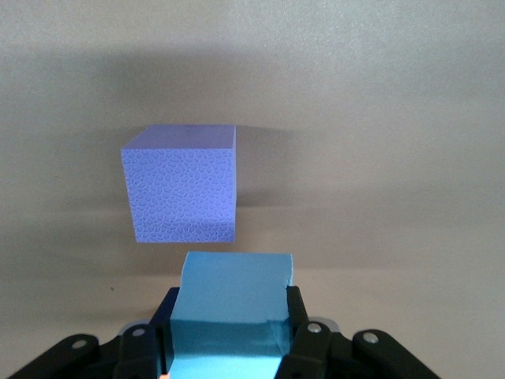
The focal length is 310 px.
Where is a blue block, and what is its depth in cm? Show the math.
Pixel: (229, 320)
Opposite edges: (172, 315), (288, 317)
Apparent span = √((288 − 172)² + (317 − 315)²) = 116 px
Physical span ≈ 5.0 cm
Depth = focal length × physical span / apparent span = 310 × 5.0 / 116 = 13.4 cm
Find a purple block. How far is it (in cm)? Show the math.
Pixel: (179, 166)
Opposite edges: (126, 183), (235, 183)
Apparent span = 235 − 126 = 109 px
Physical span ≈ 5.9 cm
Depth = focal length × physical span / apparent span = 310 × 5.9 / 109 = 16.8 cm
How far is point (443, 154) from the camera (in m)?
0.224
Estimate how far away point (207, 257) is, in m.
0.173
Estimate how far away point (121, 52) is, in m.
0.194
